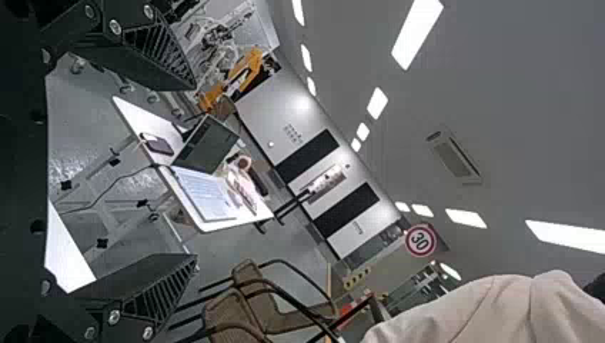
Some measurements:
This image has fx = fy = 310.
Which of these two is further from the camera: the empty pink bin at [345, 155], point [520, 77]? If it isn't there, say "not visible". not visible
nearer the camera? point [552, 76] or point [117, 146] Point [117, 146].
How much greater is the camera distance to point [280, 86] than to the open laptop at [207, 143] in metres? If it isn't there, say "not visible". Around 6.78 meters.
